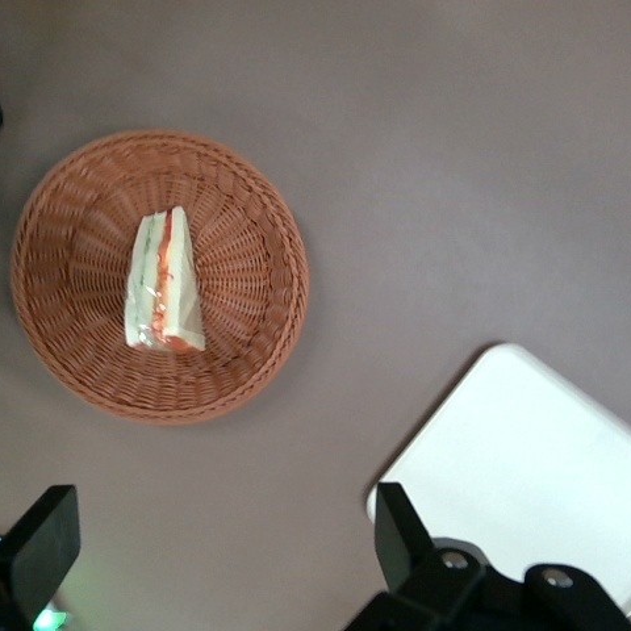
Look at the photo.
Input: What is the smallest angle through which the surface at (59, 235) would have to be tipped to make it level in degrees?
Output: 58
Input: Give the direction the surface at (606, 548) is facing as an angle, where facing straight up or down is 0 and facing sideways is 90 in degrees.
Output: 0
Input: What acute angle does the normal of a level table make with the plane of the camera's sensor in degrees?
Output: 79
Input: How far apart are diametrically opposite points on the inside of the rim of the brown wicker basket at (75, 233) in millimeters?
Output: 271
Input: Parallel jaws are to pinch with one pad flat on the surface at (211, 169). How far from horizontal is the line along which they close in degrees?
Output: 30
